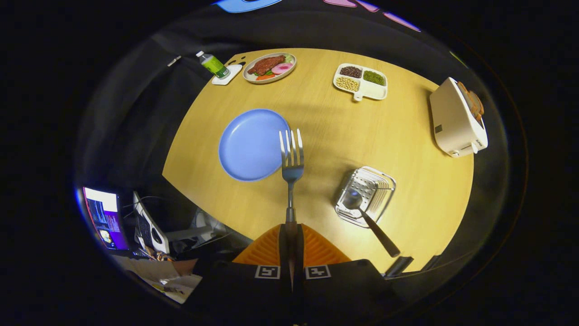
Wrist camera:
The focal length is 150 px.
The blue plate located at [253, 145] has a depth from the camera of 36cm.
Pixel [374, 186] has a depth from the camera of 28cm.
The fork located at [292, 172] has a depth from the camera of 15cm.
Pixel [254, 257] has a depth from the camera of 8cm.
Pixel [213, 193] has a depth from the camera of 38cm.
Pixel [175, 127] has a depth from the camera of 71cm.
